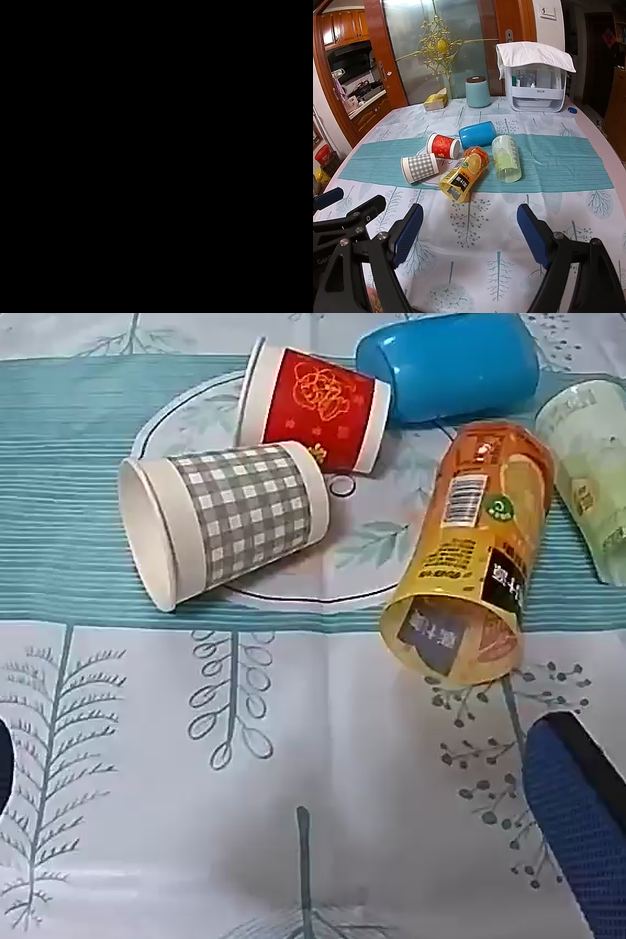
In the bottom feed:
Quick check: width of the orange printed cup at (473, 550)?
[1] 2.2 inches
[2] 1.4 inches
[1]
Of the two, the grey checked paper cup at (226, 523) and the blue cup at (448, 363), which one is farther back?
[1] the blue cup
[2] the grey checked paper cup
[1]
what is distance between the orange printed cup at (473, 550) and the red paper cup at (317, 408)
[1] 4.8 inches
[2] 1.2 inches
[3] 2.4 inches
[1]
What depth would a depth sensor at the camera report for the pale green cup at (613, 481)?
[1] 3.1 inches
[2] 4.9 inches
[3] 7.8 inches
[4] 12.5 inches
[4]
